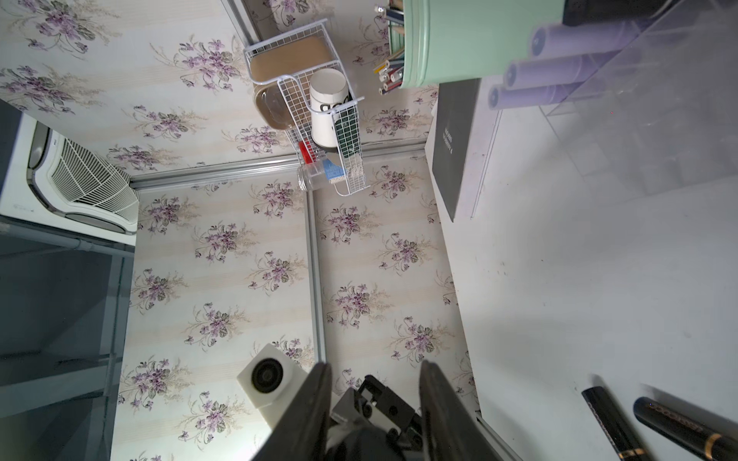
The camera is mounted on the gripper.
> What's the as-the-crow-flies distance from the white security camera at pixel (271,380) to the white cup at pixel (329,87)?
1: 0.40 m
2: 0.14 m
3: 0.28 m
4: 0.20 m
1
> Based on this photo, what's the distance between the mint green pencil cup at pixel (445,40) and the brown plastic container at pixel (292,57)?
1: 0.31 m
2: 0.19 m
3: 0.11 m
1
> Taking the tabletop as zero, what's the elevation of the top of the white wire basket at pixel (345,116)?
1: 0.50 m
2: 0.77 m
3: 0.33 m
3
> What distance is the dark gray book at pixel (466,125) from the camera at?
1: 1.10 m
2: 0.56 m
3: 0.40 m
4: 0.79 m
3
